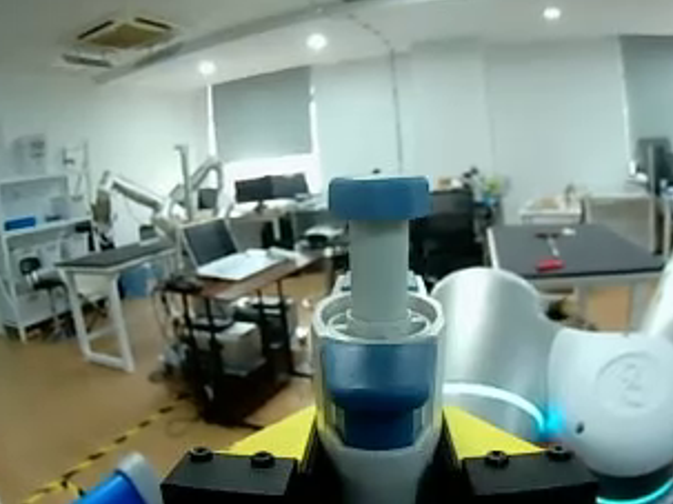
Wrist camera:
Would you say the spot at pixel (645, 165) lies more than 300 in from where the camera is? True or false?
false
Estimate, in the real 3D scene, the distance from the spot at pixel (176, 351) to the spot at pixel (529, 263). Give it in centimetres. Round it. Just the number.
217
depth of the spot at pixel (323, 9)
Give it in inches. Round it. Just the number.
146
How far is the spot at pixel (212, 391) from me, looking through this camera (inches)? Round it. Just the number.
96
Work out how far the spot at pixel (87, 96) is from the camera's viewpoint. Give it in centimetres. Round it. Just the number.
467
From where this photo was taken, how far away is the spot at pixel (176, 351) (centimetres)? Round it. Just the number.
287
